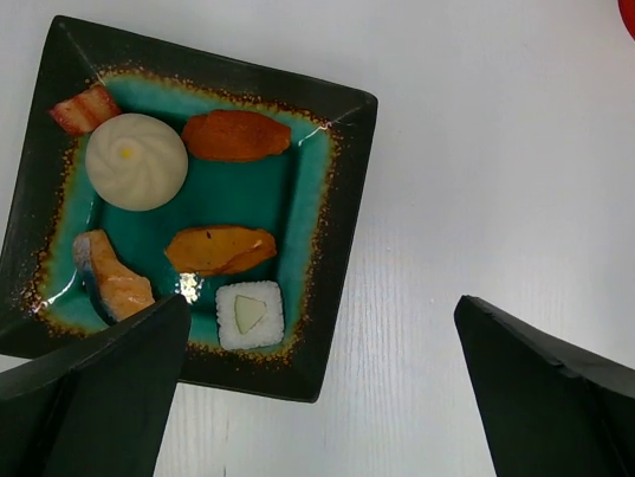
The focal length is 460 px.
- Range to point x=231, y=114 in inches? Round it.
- Around 12 in.
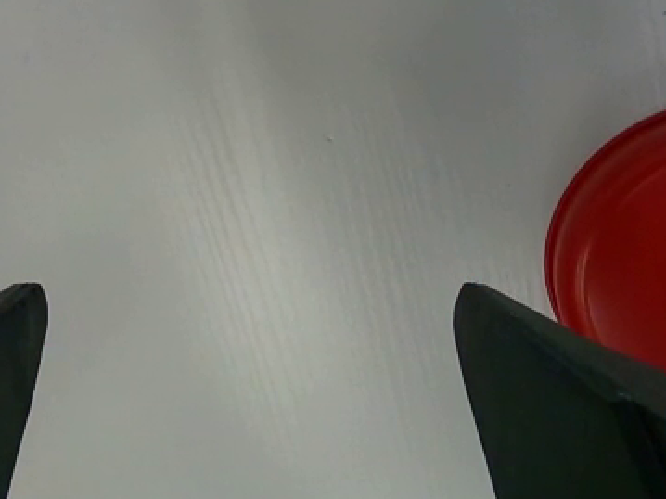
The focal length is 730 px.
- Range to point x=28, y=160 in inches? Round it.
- Around 12 in.
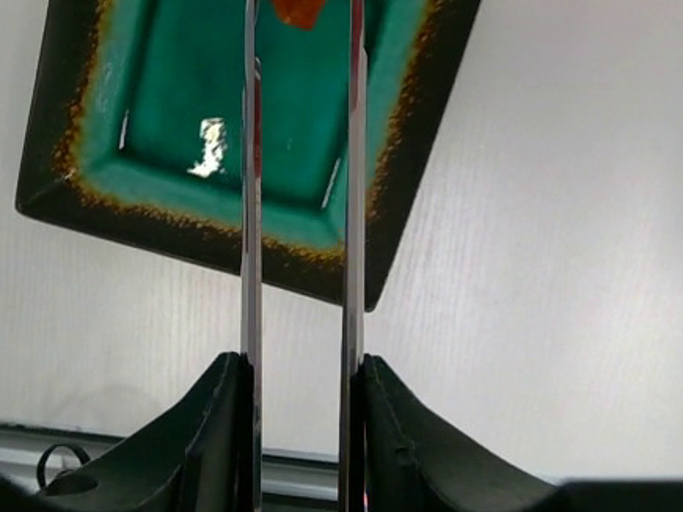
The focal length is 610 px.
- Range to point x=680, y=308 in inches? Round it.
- Around 15 in.
